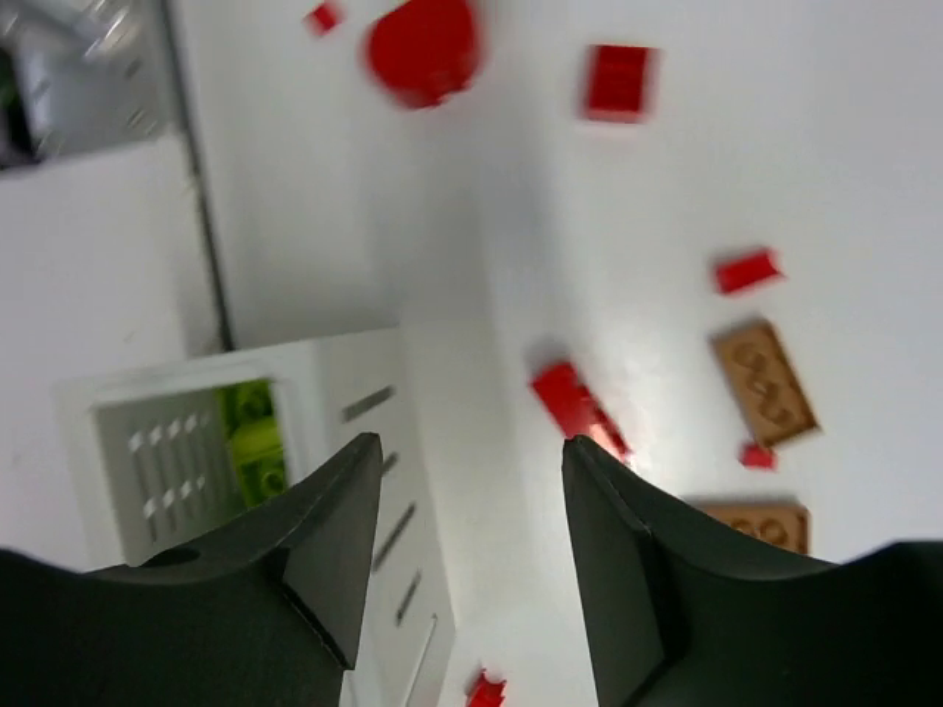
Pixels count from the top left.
The long red brick at 576,407 sits, compared with the orange-brown brick at 762,383, to the left in the photo.
Since the red square brick at 616,78 won't move, the orange-brown brick at 762,383 must go to the left in the image to meet it.
The way the red square brick at 616,78 must go, vertically in the frame, to land at the long red brick at 576,407 is down.
In this shot, the vertical image direction of the orange-brown brick at 762,383 with respect to the red square brick at 616,78 is down.
